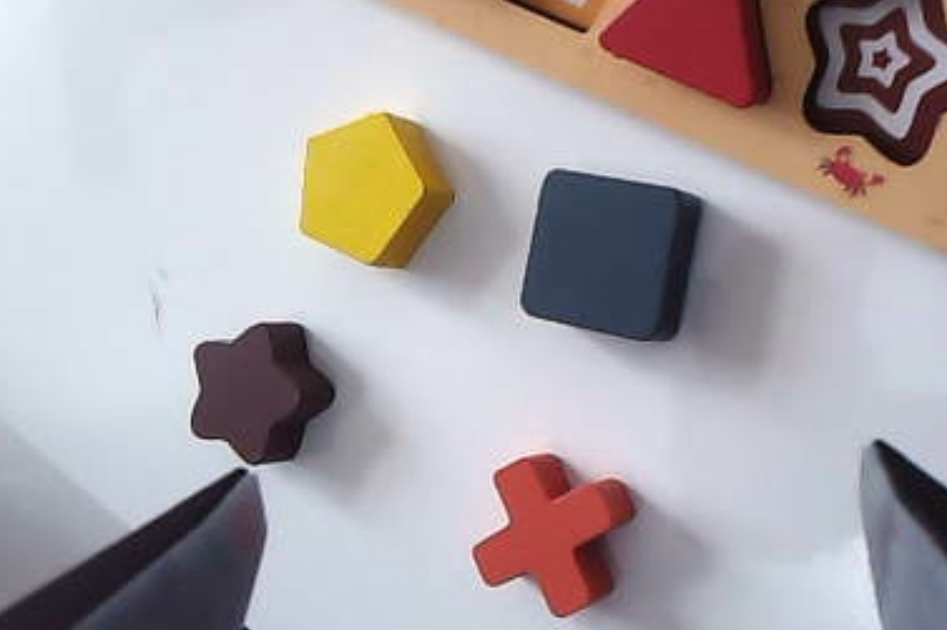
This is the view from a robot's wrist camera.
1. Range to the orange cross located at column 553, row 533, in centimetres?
24.5 centimetres
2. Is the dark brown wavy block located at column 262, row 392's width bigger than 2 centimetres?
Yes
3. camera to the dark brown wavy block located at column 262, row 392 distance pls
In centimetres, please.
27.5 centimetres
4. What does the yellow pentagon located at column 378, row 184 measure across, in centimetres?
3.7 centimetres
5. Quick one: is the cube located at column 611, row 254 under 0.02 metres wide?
No
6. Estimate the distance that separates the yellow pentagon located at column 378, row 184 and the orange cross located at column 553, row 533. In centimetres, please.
8.9 centimetres
